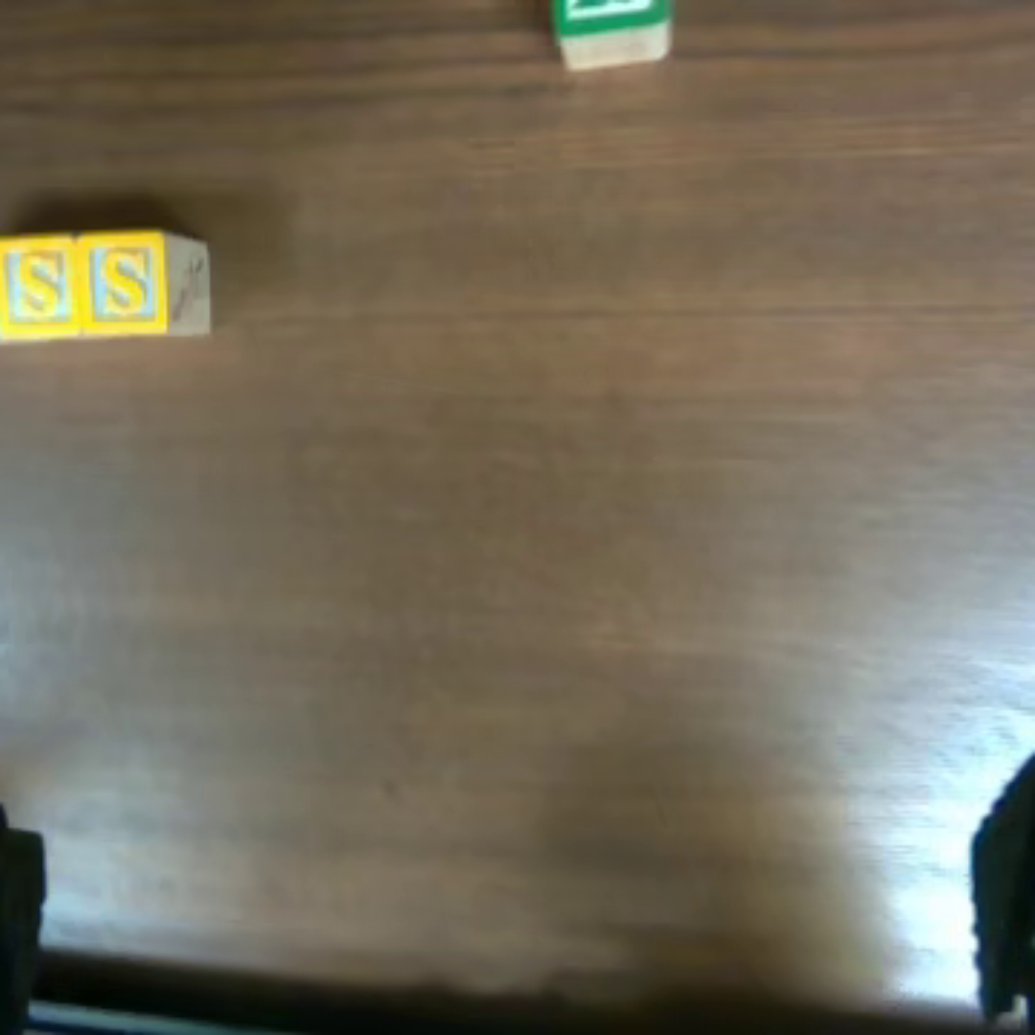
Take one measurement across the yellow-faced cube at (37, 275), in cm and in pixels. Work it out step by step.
Real size ≈ 3.1 cm
Edge pixels: (37, 237), (37, 337)
Size in pixels = 337 - 237 = 100 px
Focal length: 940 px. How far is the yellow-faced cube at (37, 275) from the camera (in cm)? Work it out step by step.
Distance = focal length * real size / size in pixels = 940 * 3.1 / 100 = 29.1 cm
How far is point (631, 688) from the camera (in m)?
0.310
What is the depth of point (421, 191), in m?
0.297
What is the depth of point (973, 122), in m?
0.263
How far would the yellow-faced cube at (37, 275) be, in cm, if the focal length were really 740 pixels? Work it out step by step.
Distance = focal length * real size / size in pixels = 740 * 3.1 / 100 = 22.9 cm
